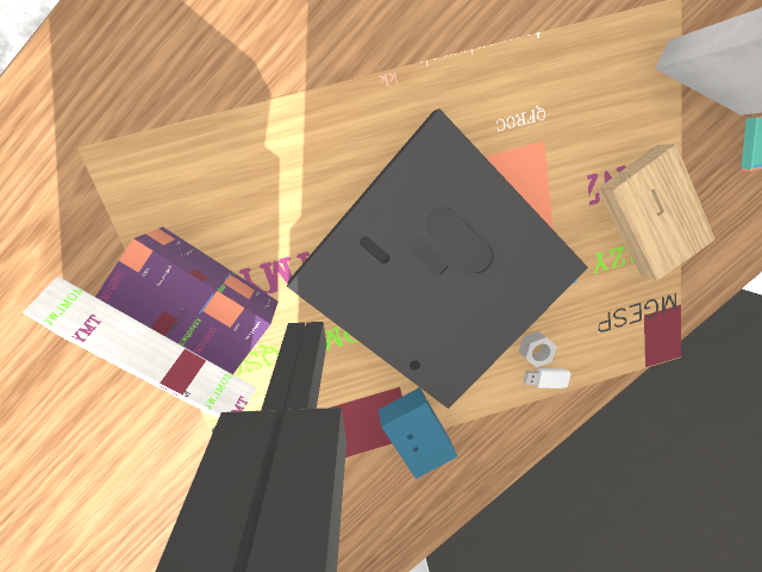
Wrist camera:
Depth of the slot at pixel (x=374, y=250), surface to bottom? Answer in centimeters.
1.0cm
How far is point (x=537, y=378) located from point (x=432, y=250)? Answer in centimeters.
16.4cm
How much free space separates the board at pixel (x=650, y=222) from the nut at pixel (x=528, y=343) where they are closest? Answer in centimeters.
9.9cm
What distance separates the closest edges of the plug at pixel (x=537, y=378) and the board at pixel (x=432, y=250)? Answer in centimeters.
4.2cm
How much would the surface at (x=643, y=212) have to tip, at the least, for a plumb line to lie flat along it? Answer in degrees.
90°
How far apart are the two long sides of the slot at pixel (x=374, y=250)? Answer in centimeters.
0.8cm
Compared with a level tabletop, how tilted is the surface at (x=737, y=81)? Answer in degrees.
90°
